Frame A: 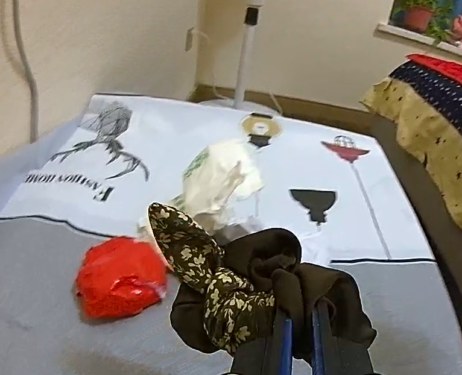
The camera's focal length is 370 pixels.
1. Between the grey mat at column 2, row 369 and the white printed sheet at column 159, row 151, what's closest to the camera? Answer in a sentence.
The grey mat is nearer.
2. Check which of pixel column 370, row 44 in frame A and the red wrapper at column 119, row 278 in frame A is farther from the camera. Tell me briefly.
Farther: pixel column 370, row 44 in frame A
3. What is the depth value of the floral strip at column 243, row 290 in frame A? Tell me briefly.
Close to 0.131 m.
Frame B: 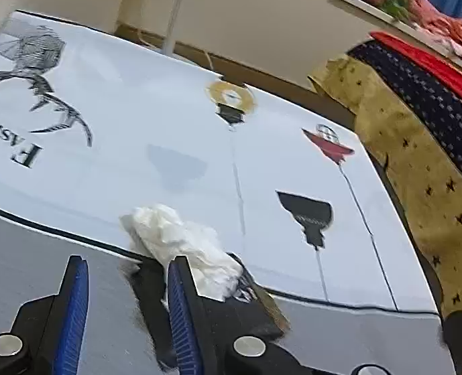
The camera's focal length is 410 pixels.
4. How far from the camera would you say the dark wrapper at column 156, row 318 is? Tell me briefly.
Approximately 0.219 m.
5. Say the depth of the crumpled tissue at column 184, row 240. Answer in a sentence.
The depth is 0.230 m.
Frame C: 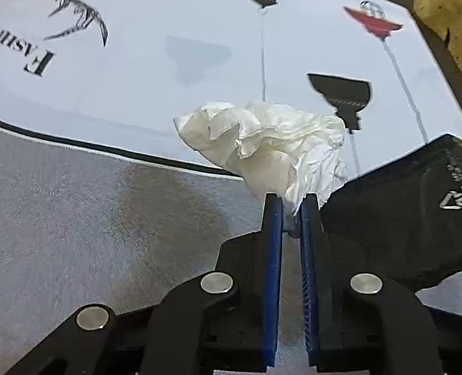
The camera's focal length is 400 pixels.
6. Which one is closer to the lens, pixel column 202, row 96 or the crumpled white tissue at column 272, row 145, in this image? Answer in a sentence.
It's the crumpled white tissue at column 272, row 145.
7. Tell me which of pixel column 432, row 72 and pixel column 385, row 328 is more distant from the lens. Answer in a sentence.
The farther one is pixel column 432, row 72.
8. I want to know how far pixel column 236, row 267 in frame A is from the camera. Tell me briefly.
Roughly 0.142 m from the viewpoint.
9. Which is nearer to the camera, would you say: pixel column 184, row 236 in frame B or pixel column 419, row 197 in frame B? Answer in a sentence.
It looks like pixel column 184, row 236 in frame B is nearer.
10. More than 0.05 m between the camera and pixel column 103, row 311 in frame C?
yes
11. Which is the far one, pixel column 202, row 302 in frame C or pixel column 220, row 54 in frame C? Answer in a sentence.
I'd go with pixel column 220, row 54 in frame C.
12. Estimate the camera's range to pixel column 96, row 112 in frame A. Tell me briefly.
Roughly 0.568 m from the viewpoint.
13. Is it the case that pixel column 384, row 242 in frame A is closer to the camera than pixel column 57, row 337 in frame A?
no
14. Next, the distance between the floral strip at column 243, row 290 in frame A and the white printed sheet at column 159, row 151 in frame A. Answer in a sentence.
That's roughly 0.385 m.
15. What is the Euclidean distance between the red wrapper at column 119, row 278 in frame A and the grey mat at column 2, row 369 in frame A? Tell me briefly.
Roughly 0.117 m in a straight line.
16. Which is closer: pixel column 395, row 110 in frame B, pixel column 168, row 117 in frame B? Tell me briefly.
Pixel column 168, row 117 in frame B.
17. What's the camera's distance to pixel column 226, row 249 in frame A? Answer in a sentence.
The camera is 0.152 m from pixel column 226, row 249 in frame A.
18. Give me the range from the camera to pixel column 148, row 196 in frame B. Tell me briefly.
0.299 m from the camera.
